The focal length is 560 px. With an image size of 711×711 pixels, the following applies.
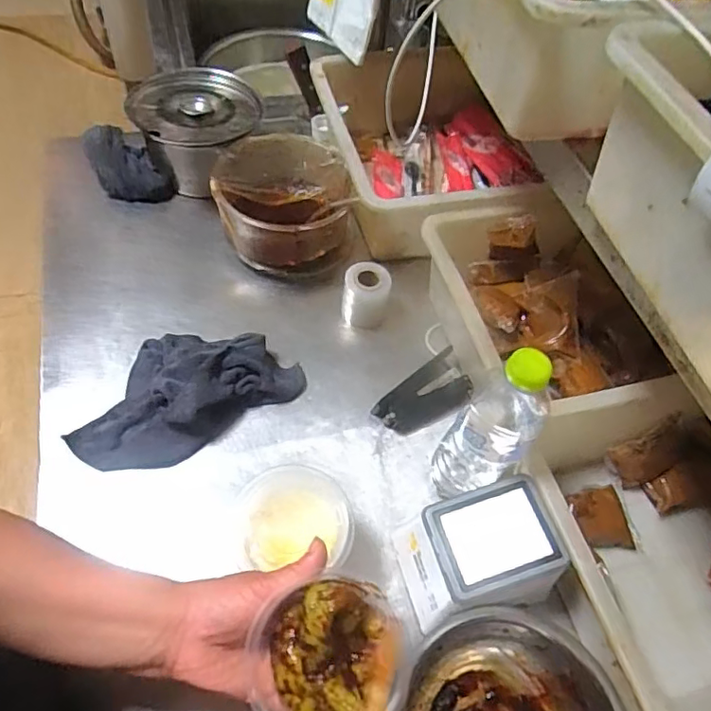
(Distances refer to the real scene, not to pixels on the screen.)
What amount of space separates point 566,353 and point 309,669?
1.435 ft

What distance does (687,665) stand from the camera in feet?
1.735

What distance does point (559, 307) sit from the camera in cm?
65.3

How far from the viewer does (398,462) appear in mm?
608

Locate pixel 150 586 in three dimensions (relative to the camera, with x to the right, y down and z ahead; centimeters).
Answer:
(-13.8, 15.5, 37.8)

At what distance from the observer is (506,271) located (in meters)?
0.722

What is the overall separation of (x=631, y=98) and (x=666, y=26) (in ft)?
0.179

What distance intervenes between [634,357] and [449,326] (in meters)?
0.225

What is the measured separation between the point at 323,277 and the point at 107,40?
6.523ft

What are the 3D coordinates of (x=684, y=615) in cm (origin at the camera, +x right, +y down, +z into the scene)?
(32.4, 25.6, 55.5)

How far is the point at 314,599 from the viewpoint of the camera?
1.207 ft

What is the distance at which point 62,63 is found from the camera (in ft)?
7.529

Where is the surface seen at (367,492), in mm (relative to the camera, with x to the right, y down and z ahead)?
(13, 144, 592)

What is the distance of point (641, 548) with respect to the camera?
1.899 ft

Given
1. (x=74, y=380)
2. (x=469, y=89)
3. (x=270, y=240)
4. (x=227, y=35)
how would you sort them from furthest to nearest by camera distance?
(x=227, y=35) → (x=469, y=89) → (x=270, y=240) → (x=74, y=380)

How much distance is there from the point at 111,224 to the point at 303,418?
400 mm

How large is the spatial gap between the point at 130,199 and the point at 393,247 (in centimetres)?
37.2

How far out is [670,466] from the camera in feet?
1.992

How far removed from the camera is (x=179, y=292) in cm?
70.6

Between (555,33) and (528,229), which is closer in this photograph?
(555,33)

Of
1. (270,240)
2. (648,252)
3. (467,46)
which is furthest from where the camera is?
(270,240)

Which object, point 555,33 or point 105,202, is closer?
point 555,33

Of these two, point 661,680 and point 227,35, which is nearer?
point 661,680
